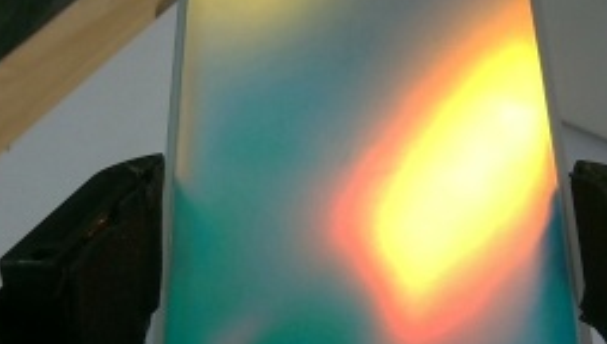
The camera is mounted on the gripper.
[request] How far back from the lens is the surface at (314, 299)? Answer in a sentence.
[reply] It's 0.09 m away.
[request] What's the distance from my viewpoint to the surface at (273, 256)? Tell me briefly.
[reply] Estimated at 0.09 m.
[request] depth from camera for the surface at (192, 51)
Answer in a sentence.
[reply] That's 0.10 m.
[request] Tell me how far into the scene the surface at (180, 108) sits, measured from the camera. Answer in a sentence.
[reply] The camera is 0.10 m from the surface at (180, 108).
[request] What's the range from the camera to the surface at (111, 295)? Tell me briefly.
[reply] Somewhere near 0.07 m.
[request] At what distance from the camera does the surface at (120, 218) appear? Tell me briefly.
[reply] About 0.08 m.
